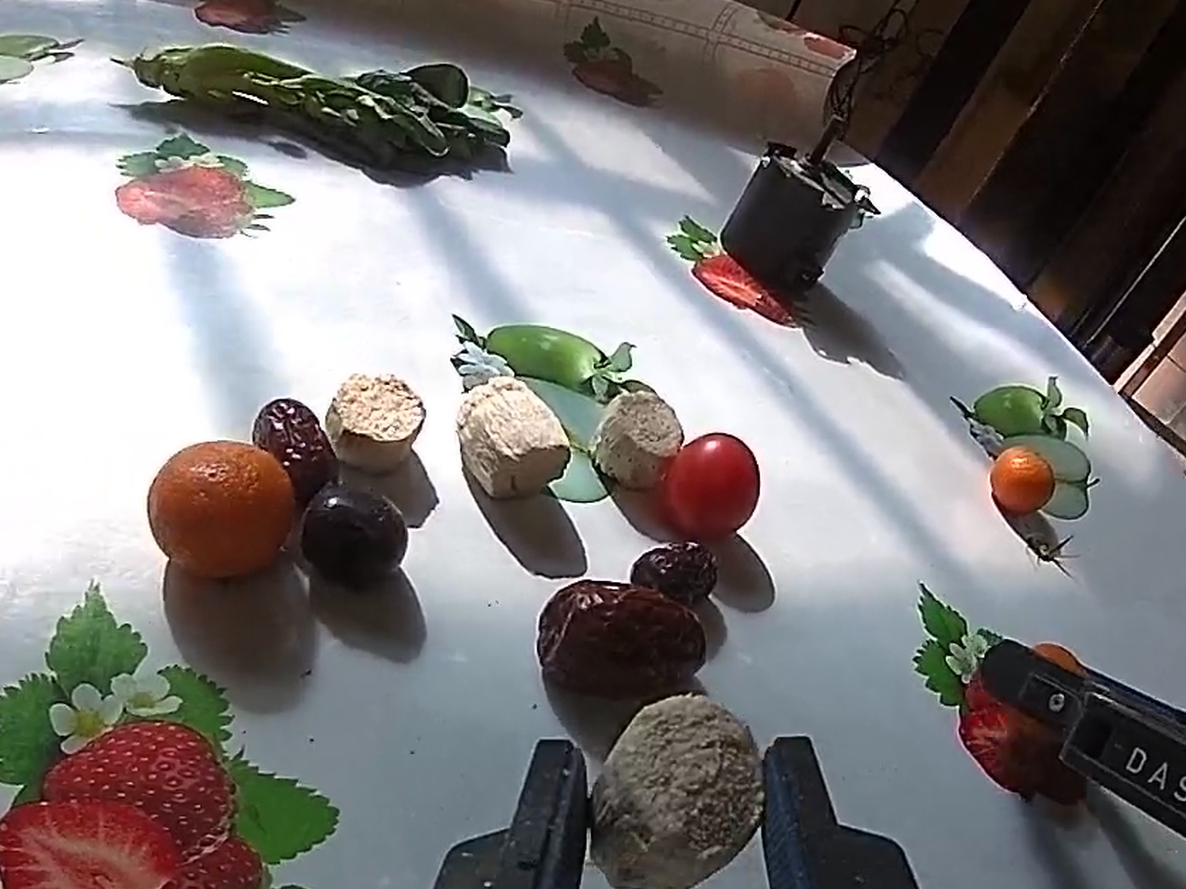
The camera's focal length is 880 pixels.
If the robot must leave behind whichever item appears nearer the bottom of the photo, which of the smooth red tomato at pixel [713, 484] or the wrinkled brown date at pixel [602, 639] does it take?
The smooth red tomato
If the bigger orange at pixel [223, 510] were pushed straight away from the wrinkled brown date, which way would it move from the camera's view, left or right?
Left
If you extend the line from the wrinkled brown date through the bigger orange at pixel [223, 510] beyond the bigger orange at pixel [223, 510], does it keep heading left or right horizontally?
Left
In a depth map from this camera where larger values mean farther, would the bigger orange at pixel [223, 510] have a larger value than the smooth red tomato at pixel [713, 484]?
No
